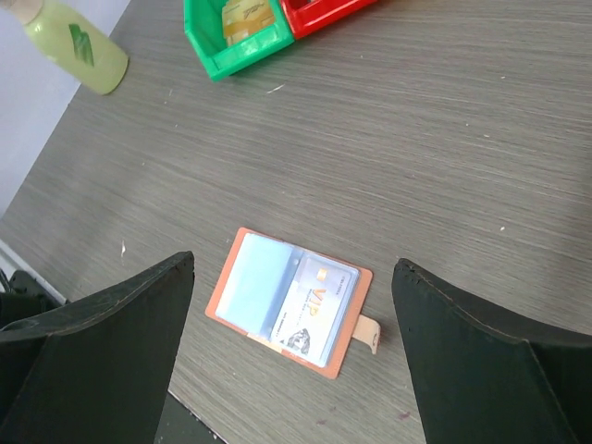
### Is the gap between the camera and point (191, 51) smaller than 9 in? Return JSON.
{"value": false}

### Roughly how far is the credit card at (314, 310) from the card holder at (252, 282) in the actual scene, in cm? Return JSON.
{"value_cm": 7.6}

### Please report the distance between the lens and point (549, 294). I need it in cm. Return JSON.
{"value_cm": 27.9}

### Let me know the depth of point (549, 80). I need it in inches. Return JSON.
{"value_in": 13.0}

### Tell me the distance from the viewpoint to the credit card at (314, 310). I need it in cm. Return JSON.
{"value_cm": 34.4}

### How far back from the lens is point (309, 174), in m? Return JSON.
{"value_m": 0.403}

